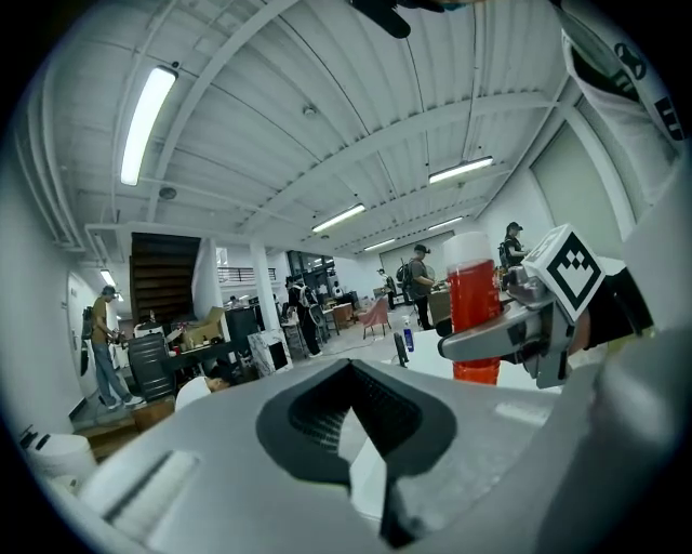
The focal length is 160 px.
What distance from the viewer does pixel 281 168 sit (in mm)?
1804

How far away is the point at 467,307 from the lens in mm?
163

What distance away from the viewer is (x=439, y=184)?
9.345ft

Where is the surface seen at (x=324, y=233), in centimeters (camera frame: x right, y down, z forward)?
(-60.6, -117.4, 419.2)

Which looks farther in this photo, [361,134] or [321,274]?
[321,274]

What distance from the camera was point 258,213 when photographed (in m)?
2.510

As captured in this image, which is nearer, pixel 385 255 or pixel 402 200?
pixel 402 200

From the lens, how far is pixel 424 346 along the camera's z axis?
3.759 ft

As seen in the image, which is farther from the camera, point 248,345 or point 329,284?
point 329,284

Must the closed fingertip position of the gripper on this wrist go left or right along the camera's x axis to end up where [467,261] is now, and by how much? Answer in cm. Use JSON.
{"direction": "right", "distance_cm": 12.9}

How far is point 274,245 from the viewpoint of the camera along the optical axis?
11.567 ft

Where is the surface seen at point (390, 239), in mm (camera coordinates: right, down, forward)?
(1282, -1141, 4740)

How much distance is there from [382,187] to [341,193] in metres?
0.787

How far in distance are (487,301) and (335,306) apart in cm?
474.0

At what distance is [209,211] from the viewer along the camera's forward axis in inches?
79.87

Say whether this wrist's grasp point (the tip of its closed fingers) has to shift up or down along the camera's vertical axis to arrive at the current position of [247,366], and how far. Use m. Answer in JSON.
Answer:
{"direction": "down", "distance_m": 1.391}

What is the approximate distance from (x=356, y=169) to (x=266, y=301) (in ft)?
9.066

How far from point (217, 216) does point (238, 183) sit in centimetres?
91.1

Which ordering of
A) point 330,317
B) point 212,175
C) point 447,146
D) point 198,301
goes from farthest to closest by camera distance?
1. point 330,317
2. point 198,301
3. point 447,146
4. point 212,175

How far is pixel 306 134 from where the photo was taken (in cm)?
141.2

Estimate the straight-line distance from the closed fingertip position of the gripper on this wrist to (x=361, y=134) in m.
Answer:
2.281

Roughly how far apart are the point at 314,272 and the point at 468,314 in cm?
501.9

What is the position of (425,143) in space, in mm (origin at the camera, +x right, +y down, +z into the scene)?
(1093, -1901, 1799)

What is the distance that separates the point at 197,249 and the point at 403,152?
3869mm

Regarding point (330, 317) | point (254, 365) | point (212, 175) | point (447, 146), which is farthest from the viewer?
point (330, 317)

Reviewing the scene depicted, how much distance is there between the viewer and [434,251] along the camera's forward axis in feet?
15.920

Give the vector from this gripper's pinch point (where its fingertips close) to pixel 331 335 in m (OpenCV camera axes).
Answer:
(-0.473, 1.582, 4.320)
